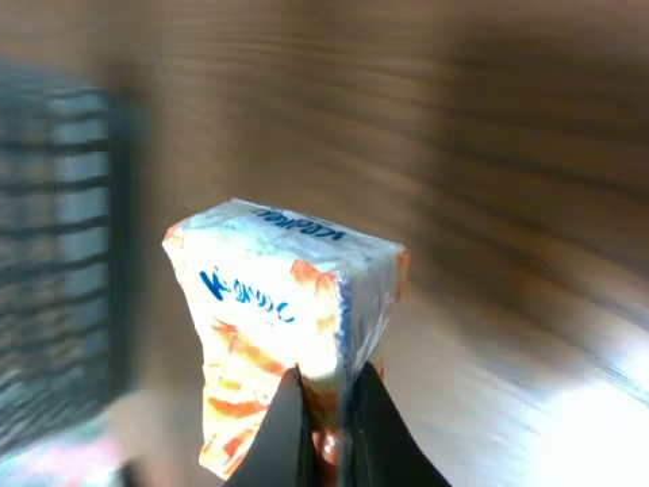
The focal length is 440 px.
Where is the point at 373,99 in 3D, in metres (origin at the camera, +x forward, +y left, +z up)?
(0.163, -0.018, 0.054)

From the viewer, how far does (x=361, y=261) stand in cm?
8.2

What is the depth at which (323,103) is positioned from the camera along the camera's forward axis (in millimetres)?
185

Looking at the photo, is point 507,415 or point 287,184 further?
point 287,184

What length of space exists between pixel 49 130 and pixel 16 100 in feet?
0.095

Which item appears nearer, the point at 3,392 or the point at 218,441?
the point at 218,441

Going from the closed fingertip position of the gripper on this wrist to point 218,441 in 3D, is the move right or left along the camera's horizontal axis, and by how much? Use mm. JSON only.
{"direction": "left", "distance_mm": 27}

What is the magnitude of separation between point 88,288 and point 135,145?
5.43 inches

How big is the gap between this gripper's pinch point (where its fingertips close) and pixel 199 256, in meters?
0.042

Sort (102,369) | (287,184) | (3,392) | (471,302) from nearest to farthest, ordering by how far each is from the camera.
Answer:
(471,302), (287,184), (3,392), (102,369)

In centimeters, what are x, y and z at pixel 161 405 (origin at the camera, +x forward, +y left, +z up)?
(41.8, 15.6, -15.5)

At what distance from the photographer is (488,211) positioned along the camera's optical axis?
0.131 meters

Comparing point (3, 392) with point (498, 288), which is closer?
point (498, 288)

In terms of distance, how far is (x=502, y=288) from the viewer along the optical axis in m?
0.130

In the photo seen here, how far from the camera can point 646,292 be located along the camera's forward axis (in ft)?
0.333

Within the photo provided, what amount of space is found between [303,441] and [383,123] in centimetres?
12.0

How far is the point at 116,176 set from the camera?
1.242 feet

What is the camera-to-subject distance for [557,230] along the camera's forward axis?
116 millimetres

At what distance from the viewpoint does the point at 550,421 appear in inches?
4.82

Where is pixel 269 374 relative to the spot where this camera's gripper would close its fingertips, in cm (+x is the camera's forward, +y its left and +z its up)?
(0.2, 1.1, 0.6)

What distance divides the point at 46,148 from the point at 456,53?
321 mm

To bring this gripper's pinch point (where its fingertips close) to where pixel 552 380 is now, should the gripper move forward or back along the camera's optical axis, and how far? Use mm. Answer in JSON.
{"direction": "forward", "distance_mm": 26}

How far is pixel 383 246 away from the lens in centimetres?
9.1

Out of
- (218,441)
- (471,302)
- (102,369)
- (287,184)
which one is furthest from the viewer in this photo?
(102,369)

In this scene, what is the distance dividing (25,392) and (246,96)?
0.350m

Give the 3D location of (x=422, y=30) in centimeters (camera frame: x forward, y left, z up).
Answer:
(14.3, -3.2, 7.0)

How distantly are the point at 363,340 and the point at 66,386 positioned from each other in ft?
1.436
